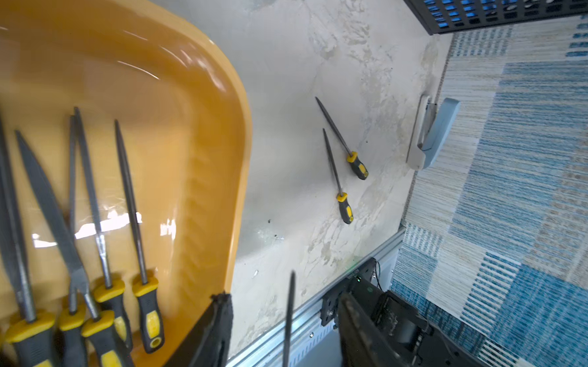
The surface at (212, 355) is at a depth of 64 millimetres.
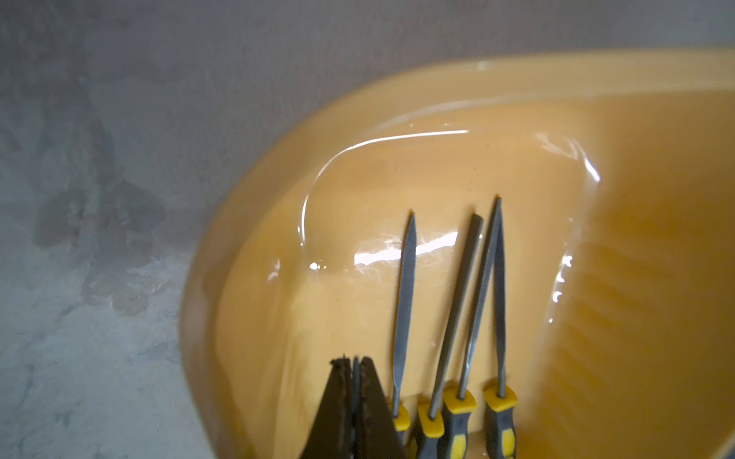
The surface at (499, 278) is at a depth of 136 millimetres.
